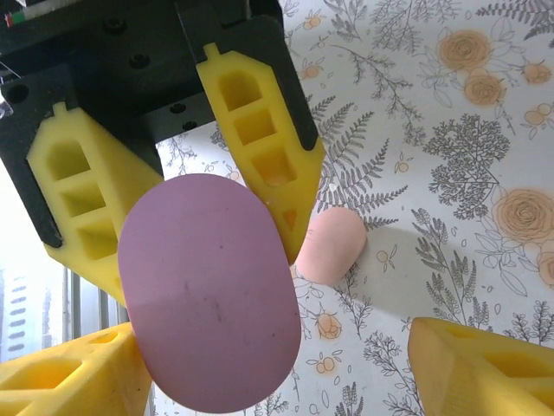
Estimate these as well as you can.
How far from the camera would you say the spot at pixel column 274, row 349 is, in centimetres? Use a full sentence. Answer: The spot at pixel column 274, row 349 is at a depth of 8.2 cm.
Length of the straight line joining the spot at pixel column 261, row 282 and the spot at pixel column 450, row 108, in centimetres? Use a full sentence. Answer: distance from the spot at pixel column 261, row 282 to the spot at pixel column 450, row 108 is roughly 25.8 cm
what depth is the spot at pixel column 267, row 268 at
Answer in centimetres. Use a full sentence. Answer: The z-distance from the camera to the spot at pixel column 267, row 268 is 8.2 cm.
